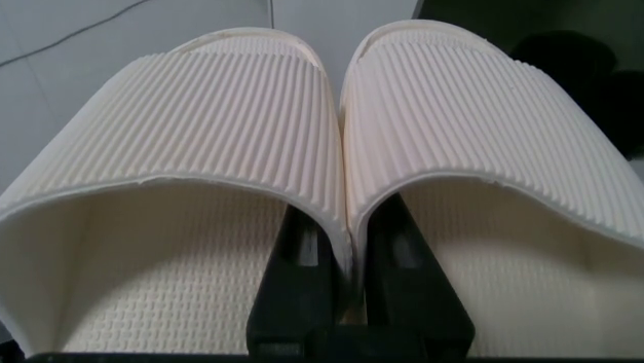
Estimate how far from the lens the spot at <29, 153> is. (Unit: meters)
0.727
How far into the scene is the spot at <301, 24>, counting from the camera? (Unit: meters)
0.689
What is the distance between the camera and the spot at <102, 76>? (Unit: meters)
0.814
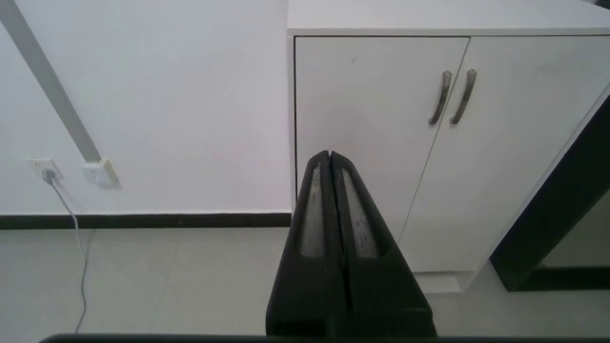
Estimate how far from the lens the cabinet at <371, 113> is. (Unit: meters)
0.440
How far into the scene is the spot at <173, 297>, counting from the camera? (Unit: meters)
0.820
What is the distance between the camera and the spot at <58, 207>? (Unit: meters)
0.900
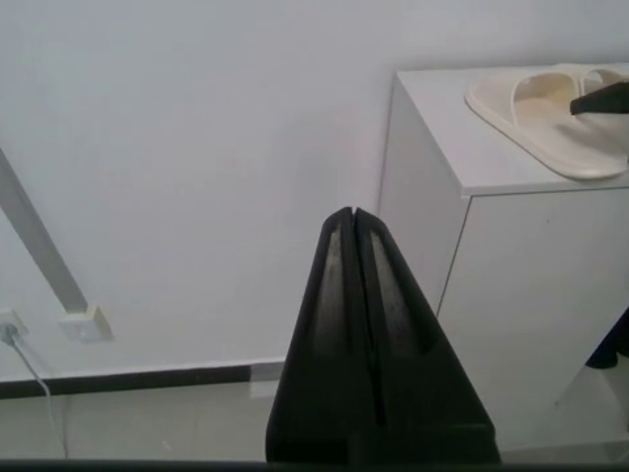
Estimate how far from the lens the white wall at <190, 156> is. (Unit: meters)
0.555
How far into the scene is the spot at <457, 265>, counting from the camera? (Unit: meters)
0.358
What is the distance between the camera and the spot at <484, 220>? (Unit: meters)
0.327
